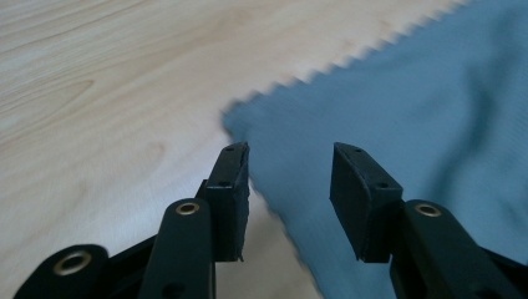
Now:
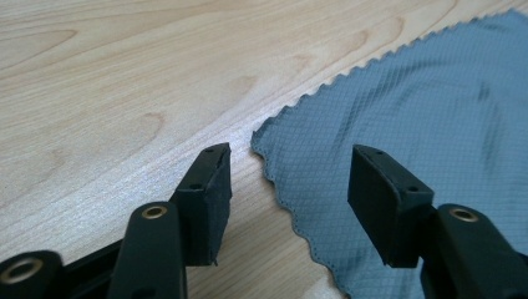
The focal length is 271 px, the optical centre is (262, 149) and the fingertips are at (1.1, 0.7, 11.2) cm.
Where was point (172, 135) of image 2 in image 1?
[171, 160]
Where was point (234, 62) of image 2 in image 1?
[225, 89]
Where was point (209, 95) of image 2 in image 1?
[203, 121]
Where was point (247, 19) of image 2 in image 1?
[235, 47]
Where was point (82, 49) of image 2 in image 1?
[98, 95]
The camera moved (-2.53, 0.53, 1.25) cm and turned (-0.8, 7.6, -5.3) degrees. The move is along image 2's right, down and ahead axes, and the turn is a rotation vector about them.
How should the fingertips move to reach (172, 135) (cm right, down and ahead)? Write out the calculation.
In image 1: (171, 160)
Lens distortion: small
Corrected for the turn = (171, 160) rotated by (0.8, -7.6, 5.3) degrees = (128, 146)
Disparity in x = 128 - 172 = -44 px
Pixels from centre = 128 - 262 = -134 px
Depth = (focal length * move right - pixels from centre * move ahead) / disparity = (271 * (-2.53) - (-134) * 1.25) / (-44) = (-685.63 - (-167.5)) / (-44) = -518.13 / (-44) = 11.8 cm
Right of the camera = (x - centre x) * depth / focal length = (172 - 262) * 11.8 / 271 = -3.9 cm
Down from the camera = (y - centre y) * depth / focal length = (135 - 149) * 11.8 / 271 = -0.6 cm
From the fingertips = (right, down, depth) - fingertips = (-3.9, -0.6, 11.8) - (1.1, 0.7, 11.2) = (-5.0, -1.3, 0.6) cm
Would closing now pinch that exact spot? no
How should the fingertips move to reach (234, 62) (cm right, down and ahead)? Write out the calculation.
In image 1: (225, 89)
Lens distortion: small
Corrected for the turn = (225, 89) rotated by (0.8, -7.6, 5.3) degrees = (193, 78)
Disparity in x = 193 - 234 = -41 px
Pixels from centre = 193 - 262 = -69 px
Depth = (focal length * move right - pixels from centre * move ahead) / disparity = (271 * (-2.53) - (-69) * 1.25) / (-41) = (-685.63 - (-86.25)) / (-41) = -599.38 / (-41) = 14.6 cm
Right of the camera = (x - centre x) * depth / focal length = (234 - 262) * 14.6 / 271 = -1.5 cm
Down from the camera = (y - centre y) * depth / focal length = (62 - 149) * 14.6 / 271 = -4.7 cm
From the fingertips = (right, down, depth) - fingertips = (-1.5, -4.7, 14.6) - (1.1, 0.7, 11.2) = (-2.6, -5.4, 3.4) cm
Would closing now pinch that exact spot? no
